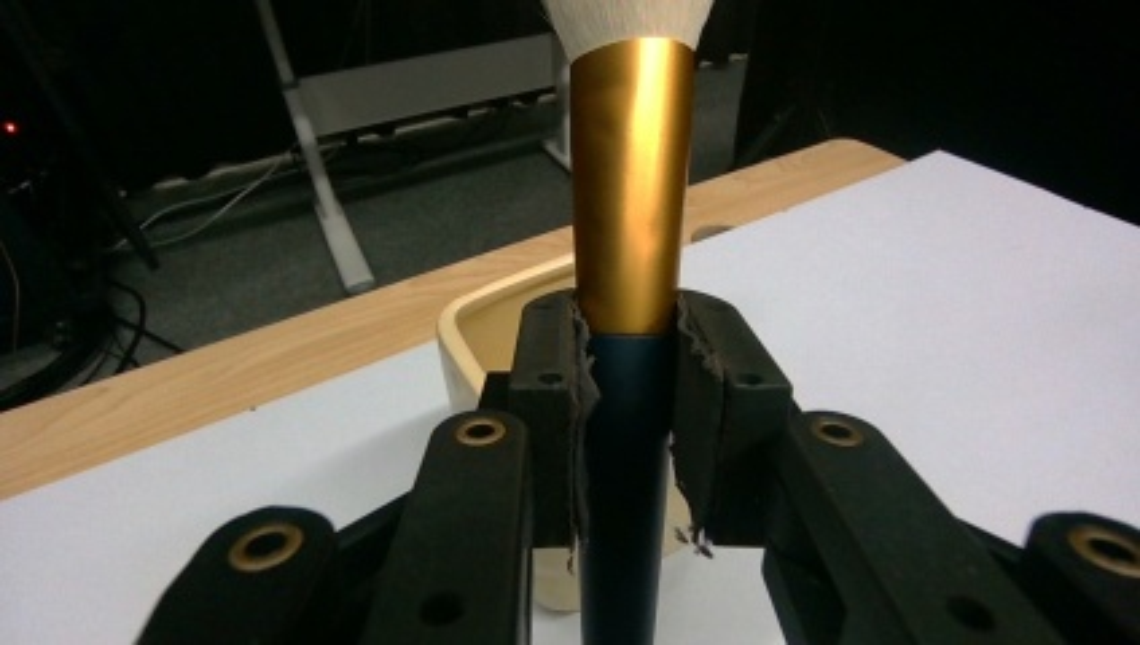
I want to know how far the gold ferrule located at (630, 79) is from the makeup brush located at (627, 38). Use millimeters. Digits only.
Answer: 7
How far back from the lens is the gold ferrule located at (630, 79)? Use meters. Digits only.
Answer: 0.082
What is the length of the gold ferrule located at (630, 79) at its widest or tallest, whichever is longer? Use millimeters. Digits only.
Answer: 43
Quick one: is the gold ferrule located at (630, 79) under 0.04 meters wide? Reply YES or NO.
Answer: YES
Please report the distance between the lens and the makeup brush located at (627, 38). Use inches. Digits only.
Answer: 3.3
